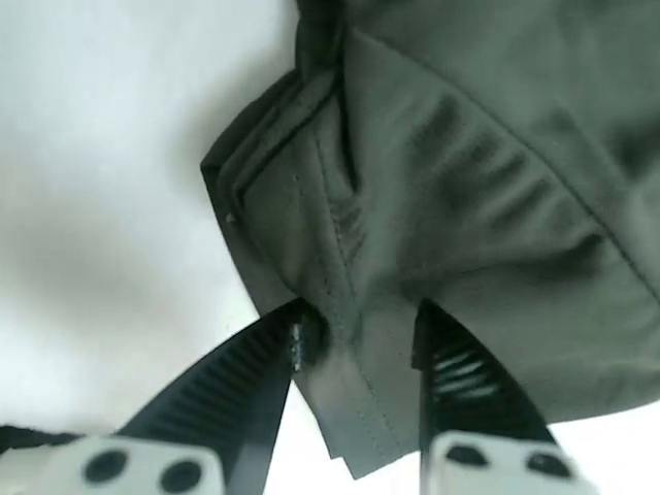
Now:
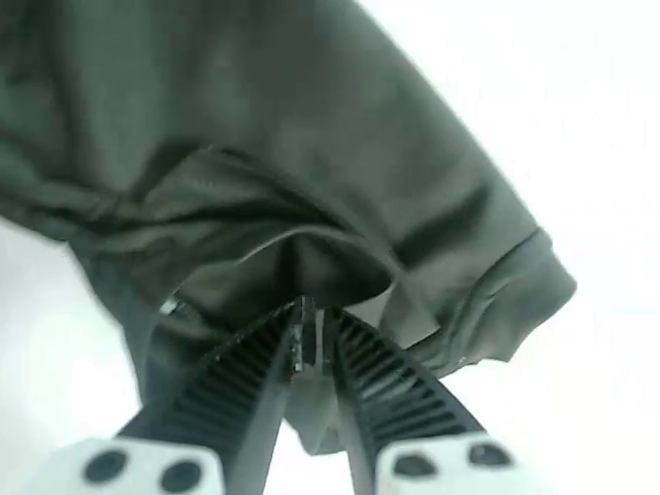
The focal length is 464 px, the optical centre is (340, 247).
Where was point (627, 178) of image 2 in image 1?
out of view
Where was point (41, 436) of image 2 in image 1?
[201, 288]
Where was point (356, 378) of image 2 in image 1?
on the gripper
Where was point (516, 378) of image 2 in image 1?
out of view
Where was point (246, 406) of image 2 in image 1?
on the gripper
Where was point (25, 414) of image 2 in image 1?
[188, 250]
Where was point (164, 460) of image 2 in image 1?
on the gripper
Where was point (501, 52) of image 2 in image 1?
out of view
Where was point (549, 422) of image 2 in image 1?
out of view
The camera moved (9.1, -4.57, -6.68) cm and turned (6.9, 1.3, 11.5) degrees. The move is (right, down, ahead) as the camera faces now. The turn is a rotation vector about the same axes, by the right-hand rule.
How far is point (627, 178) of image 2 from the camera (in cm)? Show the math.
In image 1: out of view, so can't triangulate
Depth ~ 19.2 cm
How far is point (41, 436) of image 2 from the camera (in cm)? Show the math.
In image 1: (201, 288)
Lens distortion: small
Corrected for the turn = (201, 288) rotated by (-6.9, -1.3, -11.5) degrees = (203, 374)
Parallax in x = 203 - 41 = 162 px
Pixels from centre = 203 - 340 = -137 px
Depth = (focal length * move right - pixels from centre * move ahead) / parallax = (464 * 9.1 - (-137) * (-6.68)) / 162 = (4222.4 - 915.16) / 162 = 3307.24 / 162 = 20.4 cm
